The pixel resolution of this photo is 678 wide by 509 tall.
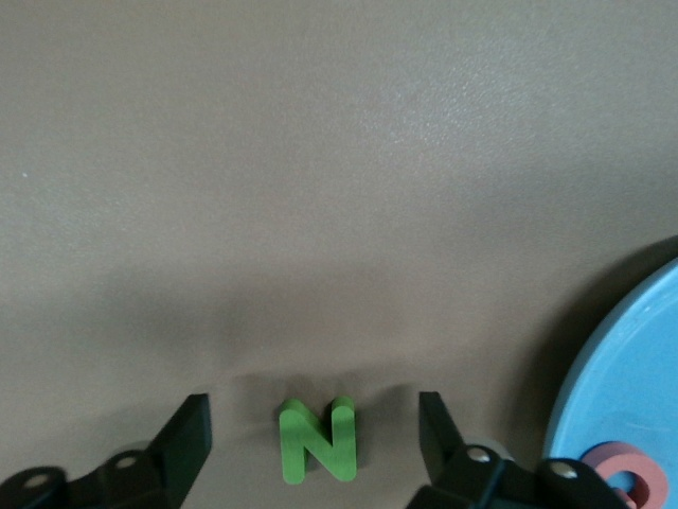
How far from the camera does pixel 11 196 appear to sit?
15.6 cm

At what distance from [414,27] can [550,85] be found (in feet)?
0.184

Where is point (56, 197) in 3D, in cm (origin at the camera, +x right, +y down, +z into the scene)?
(-11.0, -2.3, 15.6)

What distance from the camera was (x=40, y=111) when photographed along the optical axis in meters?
0.153

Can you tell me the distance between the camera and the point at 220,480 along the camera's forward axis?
0.169m

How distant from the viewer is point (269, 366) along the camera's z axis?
0.164 metres

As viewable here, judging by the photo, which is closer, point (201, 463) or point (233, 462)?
point (201, 463)

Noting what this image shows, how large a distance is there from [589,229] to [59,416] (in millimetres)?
225

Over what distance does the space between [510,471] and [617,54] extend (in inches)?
6.02

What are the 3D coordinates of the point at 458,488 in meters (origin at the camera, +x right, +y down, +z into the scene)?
(0.026, 0.053, 0.092)

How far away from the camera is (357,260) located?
0.160 metres

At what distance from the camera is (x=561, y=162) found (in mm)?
157

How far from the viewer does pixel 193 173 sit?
15.6cm

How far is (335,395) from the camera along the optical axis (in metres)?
0.166

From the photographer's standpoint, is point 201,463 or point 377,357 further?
point 377,357

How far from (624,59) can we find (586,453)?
0.154 meters

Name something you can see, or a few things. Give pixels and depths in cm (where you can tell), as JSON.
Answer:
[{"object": "counter", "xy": [317, 159], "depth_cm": 15.6}, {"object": "pinkish-red ring letter", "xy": [627, 475]}, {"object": "blue plate", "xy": [625, 370], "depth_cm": 16.1}]
